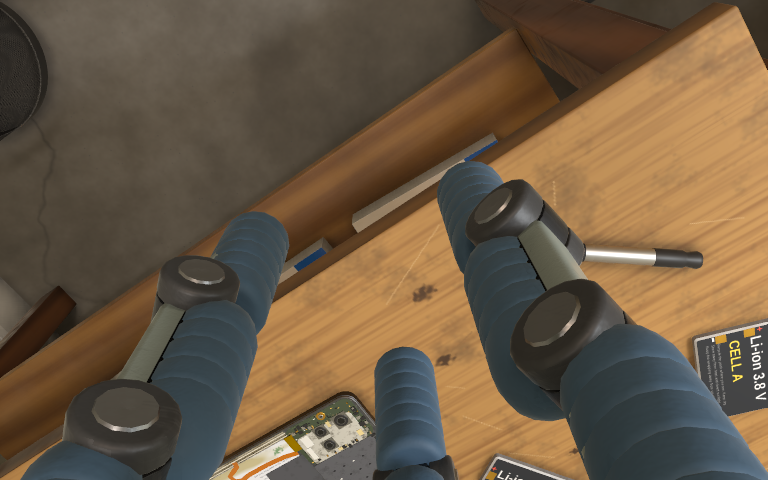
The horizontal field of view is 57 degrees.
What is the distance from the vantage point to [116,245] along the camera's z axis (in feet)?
3.935

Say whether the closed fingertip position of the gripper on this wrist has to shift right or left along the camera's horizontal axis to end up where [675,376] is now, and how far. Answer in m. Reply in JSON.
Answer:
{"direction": "right", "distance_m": 0.032}

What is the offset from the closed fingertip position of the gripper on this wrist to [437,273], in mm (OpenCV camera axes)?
(31, 6, 227)

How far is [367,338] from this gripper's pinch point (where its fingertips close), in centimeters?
24.6

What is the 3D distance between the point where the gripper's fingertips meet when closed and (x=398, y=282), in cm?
22.9

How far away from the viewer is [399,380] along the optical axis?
0.174 m

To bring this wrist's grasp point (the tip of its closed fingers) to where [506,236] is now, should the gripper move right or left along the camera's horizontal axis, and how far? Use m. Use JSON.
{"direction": "right", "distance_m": 0.023}

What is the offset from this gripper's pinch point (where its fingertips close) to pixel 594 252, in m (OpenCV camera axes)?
(0.114, -0.006, 0.213)

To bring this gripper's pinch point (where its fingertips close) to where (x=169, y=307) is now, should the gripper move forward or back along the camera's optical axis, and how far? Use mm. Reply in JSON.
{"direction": "back", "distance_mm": 39}

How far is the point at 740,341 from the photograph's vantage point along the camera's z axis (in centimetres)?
40.6

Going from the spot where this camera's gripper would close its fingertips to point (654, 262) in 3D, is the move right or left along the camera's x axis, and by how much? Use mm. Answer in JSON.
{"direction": "right", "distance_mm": 146}

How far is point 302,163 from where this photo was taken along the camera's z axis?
3.761 feet

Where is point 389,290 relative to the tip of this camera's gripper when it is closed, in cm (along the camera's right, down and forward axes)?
(0.5, 1.5, 23.0)

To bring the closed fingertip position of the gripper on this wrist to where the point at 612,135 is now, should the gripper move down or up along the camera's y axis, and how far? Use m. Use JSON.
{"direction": "up", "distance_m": 0.066}

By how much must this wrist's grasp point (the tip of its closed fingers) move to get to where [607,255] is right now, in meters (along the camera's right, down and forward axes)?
(0.121, -0.005, 0.213)

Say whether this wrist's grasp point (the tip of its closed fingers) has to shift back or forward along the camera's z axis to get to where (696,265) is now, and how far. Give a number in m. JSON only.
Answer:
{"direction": "forward", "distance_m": 0.216}

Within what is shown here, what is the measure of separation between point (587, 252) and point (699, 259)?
0.061m

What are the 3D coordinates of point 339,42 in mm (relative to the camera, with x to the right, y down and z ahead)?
(-67, -297, 1073)
